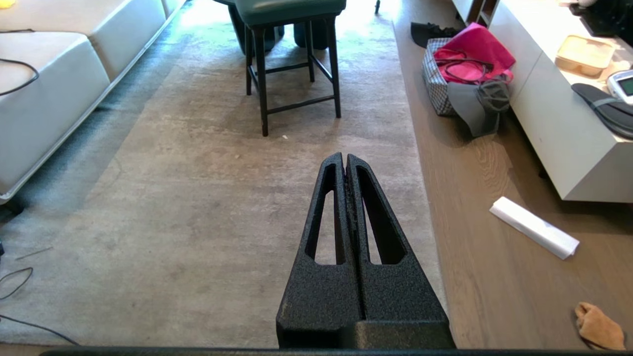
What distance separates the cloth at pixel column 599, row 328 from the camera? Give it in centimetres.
96.0 cm
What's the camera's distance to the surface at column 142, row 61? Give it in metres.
2.061 m
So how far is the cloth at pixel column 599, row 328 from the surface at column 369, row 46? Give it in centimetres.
190.6 cm
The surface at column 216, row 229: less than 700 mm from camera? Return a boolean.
false
